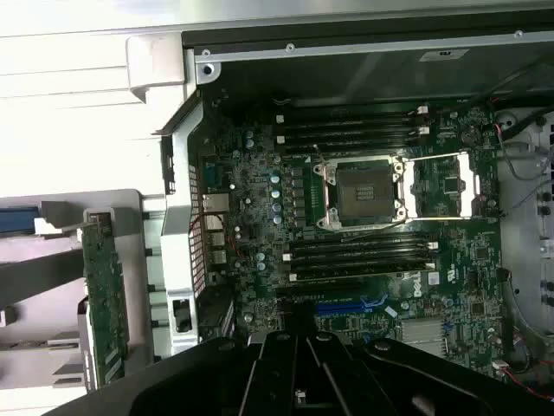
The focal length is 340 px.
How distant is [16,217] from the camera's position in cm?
29.8

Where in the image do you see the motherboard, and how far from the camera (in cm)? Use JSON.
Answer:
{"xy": [260, 199], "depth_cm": 35.1}

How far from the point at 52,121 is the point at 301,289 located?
32.2 cm

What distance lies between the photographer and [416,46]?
0.680ft

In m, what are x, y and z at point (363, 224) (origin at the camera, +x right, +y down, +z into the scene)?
(0.090, 0.013, 0.352)

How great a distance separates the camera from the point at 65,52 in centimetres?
36.2

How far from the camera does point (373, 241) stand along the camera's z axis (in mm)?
353

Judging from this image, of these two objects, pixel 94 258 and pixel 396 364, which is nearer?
pixel 396 364

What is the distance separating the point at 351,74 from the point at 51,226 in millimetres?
311

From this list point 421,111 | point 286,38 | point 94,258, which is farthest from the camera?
point 421,111

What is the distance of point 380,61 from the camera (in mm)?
248

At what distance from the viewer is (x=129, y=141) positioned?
364 mm

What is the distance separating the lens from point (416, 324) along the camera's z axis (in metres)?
0.354

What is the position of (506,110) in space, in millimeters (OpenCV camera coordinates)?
(253, -111, 369)

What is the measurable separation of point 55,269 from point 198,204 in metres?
0.147

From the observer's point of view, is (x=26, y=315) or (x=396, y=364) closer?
(x=396, y=364)

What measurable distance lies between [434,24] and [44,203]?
359 mm

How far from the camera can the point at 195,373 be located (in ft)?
0.293
